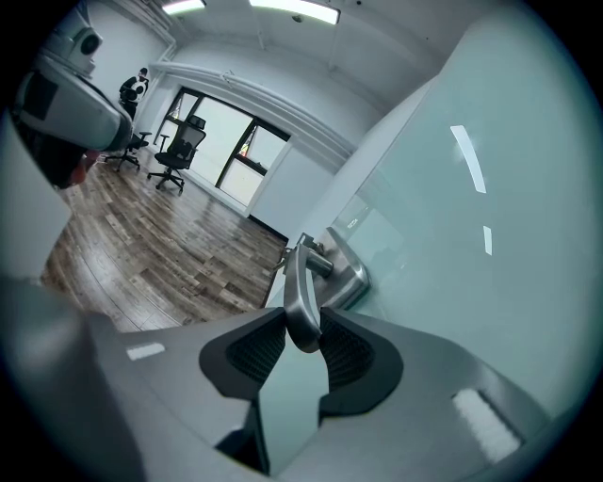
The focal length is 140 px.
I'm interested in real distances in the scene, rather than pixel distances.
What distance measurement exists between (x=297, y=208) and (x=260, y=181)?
3.000ft

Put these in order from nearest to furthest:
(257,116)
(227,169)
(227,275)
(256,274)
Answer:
(227,275) < (256,274) < (257,116) < (227,169)

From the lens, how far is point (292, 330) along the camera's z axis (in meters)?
0.090

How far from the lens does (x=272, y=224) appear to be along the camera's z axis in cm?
265.9

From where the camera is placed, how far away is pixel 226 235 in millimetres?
1794

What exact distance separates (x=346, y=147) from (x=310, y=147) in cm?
60.2

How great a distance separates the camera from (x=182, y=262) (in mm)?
1049

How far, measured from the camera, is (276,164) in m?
2.274

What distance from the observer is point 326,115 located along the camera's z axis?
1.890 meters

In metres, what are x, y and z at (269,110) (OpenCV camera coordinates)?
(-0.565, -2.177, 1.907)

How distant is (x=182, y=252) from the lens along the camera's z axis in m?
1.120

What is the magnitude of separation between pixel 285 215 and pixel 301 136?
1.407 m

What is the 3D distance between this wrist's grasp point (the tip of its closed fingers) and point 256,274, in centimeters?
161.7

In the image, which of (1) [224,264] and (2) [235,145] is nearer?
(1) [224,264]

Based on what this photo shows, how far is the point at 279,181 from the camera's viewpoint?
7.817 feet

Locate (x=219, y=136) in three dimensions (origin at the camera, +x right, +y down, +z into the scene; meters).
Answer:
(-1.701, -2.069, 2.261)

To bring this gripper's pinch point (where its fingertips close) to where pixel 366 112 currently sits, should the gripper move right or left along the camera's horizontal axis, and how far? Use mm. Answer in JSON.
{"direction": "right", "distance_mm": 1072}

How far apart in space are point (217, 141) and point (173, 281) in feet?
9.246

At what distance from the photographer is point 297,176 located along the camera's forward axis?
2.342 m

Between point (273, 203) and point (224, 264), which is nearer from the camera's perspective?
point (224, 264)

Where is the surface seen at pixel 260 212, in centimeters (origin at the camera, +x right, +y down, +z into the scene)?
(-80.0, -48.4, 258.2)

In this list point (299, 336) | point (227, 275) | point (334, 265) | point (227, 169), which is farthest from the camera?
point (227, 169)

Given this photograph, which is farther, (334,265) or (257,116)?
(257,116)

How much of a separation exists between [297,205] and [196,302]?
208.2 centimetres

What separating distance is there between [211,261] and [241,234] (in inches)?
32.12

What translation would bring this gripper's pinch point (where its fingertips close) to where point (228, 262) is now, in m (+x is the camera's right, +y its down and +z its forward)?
(-0.817, 0.215, 1.345)

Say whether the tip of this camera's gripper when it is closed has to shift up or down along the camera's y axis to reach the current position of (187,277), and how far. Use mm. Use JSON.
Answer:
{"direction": "down", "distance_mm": 280}
